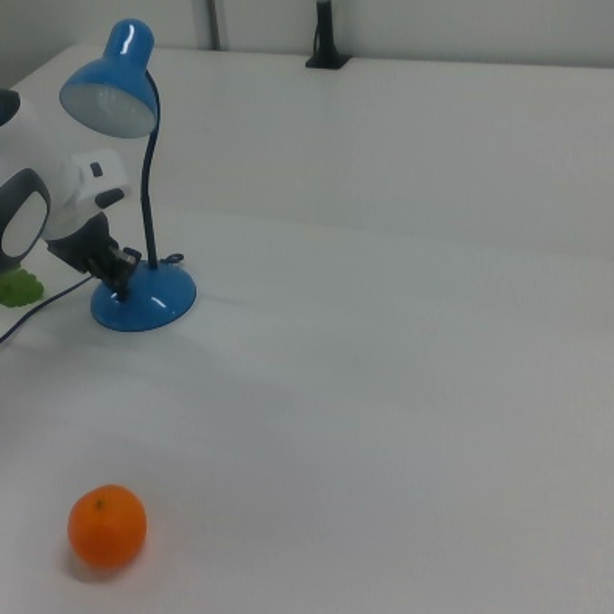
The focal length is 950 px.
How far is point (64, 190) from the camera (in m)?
1.000
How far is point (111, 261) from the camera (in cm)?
111.8
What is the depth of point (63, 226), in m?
1.028
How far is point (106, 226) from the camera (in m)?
1.096
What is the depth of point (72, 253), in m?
1.079
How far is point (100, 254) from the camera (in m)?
1.111
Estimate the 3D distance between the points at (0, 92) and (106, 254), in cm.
24.5
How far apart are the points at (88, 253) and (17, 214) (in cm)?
17.4
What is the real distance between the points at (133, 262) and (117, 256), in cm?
2.0
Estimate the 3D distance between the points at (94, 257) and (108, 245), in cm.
2.9
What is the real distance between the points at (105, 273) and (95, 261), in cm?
3.0
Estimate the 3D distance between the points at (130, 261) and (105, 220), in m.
0.058
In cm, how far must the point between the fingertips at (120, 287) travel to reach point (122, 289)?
1.9
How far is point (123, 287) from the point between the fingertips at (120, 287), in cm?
2.6
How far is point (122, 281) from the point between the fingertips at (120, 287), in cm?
6.2
